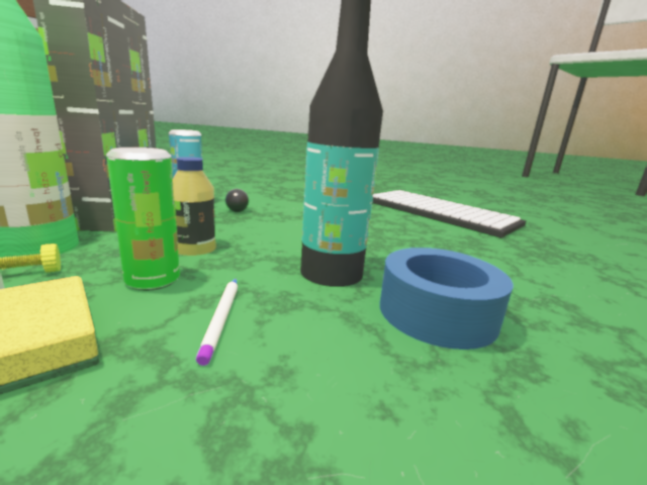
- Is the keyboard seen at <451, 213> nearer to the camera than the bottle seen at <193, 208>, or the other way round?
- The bottle.
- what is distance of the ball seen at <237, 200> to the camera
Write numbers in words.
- Sixty-one centimetres.
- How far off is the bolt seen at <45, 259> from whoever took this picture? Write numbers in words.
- Thirty-five centimetres.
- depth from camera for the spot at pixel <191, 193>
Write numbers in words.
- Forty-one centimetres.
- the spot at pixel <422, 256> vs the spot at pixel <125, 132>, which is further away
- The spot at pixel <125, 132>.
